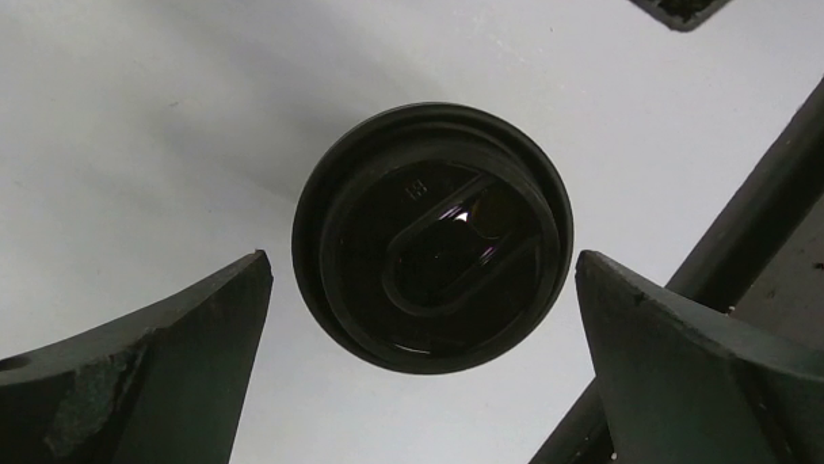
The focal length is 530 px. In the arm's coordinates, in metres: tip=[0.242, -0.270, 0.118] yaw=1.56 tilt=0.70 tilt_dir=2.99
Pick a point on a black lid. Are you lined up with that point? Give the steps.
Black lid: at (433, 225)
Going straight down, the gripper lands at: (419, 260)
Error right in the picture ~ 0.004 m
Error up in the picture ~ 0.010 m
Picture right, in the arm's axes = (cos(yaw), sin(yaw)) = (cos(1.56), sin(1.56)) = (0.011, 1.000)
Picture up, in the arm's axes = (-sin(yaw), cos(yaw)) = (-1.000, 0.011)
Move = error right * picture right + error up * picture up = 0.004 * (0.011, 1.000) + 0.010 * (-1.000, 0.011) = (-0.010, 0.004) m
New position = tip + move = (0.242, -0.270) + (-0.010, 0.004) = (0.232, -0.266) m
Length of the move = sqrt((-0.010)**2 + 0.004**2) = 0.011 m
Lined up (within 0.02 m)? 0.011 < 0.02, so yes
